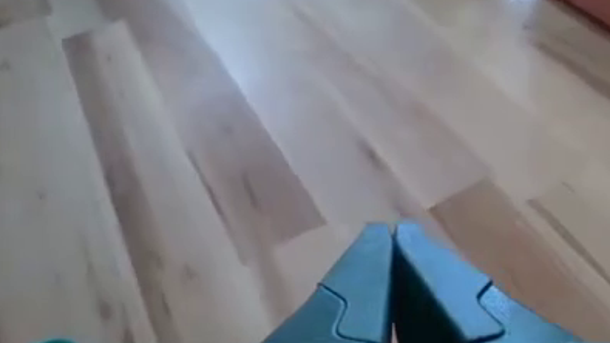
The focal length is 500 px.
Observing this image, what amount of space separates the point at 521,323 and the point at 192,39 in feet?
1.055

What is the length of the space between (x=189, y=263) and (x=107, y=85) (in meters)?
0.148

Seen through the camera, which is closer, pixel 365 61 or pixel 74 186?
pixel 74 186

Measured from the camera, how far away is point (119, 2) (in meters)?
0.385

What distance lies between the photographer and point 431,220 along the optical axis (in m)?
0.233

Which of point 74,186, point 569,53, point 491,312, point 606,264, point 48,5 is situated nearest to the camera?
point 491,312

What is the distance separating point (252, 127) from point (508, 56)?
6.49 inches

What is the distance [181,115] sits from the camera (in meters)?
0.297

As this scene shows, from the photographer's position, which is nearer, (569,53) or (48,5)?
(569,53)

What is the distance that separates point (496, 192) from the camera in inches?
9.40

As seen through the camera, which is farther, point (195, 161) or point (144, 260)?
point (195, 161)

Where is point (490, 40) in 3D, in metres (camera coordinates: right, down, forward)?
(0.121, -0.085, 0.315)

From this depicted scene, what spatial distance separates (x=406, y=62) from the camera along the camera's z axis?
1.013ft

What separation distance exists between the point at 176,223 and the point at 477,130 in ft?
0.536

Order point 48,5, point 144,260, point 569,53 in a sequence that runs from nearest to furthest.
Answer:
point 144,260 < point 569,53 < point 48,5

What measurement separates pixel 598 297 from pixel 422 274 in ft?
0.542

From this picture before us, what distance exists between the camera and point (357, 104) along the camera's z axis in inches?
11.35

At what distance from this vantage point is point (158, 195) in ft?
0.852

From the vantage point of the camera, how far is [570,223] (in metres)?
0.223

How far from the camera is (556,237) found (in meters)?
0.220

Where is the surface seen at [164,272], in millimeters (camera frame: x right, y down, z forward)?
(-62, 45, 231)

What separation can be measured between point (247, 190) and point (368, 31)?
0.483ft

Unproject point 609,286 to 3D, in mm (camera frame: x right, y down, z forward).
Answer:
(129, 49, 202)
